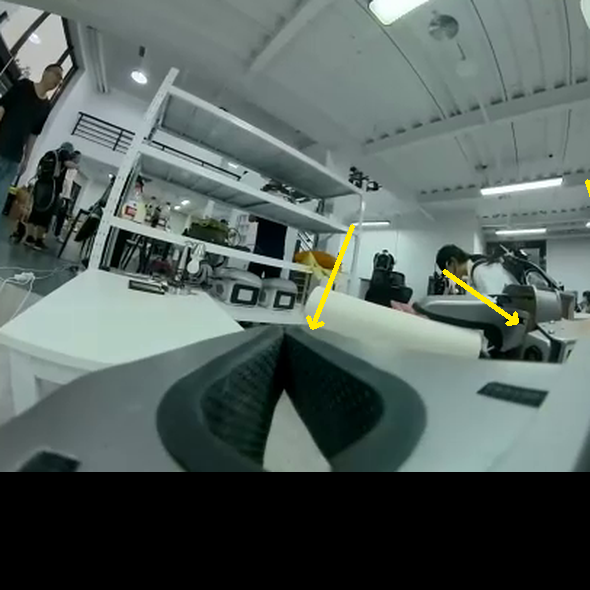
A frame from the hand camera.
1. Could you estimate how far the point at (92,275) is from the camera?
2.3 feet.
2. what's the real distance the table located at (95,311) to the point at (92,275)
1.3 feet.
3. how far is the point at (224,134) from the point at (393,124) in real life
6.7 feet.
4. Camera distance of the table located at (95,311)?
1.4 feet.
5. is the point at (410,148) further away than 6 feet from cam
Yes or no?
Yes.
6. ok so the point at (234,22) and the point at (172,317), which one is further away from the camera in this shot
The point at (234,22).
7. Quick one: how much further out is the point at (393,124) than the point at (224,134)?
3.0 feet.
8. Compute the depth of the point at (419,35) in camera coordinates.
3.9 feet.
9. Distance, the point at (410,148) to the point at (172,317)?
10.7 feet.
